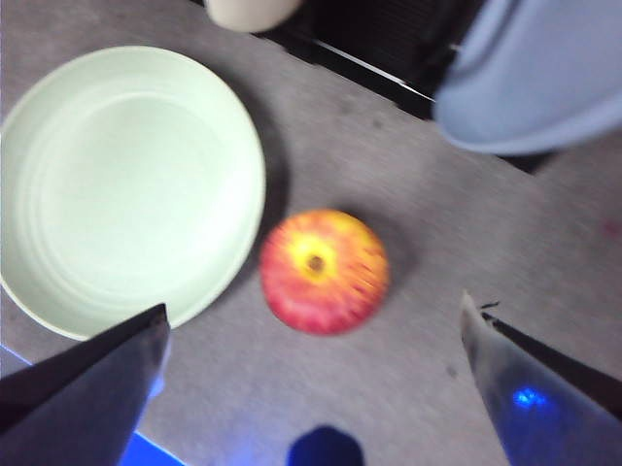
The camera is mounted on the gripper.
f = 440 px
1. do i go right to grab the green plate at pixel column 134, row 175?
no
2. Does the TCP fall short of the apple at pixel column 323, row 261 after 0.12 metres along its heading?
no
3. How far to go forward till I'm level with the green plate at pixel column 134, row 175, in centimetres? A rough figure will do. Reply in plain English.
Moving straight along its axis, the tool tip reaches the level of the green plate at pixel column 134, row 175 after 20 centimetres.
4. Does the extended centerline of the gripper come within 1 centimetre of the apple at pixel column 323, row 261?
no
